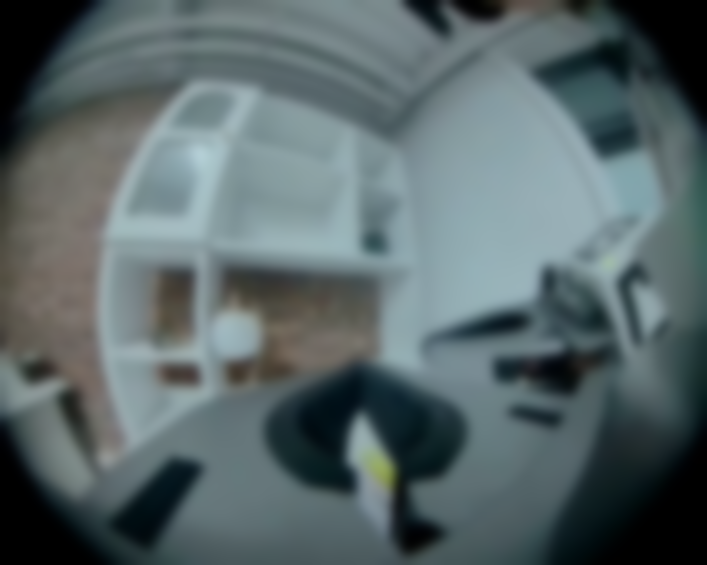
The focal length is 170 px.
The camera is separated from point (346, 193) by 56.8cm.
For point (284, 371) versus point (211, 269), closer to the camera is point (211, 269).
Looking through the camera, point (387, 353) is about 79.5cm away.
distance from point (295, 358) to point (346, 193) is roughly 69.3cm
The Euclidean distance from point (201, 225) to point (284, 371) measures 60.8cm.
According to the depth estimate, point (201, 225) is 28.5cm from the camera.
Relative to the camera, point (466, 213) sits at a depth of 76.0cm.
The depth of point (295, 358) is 65.6cm.
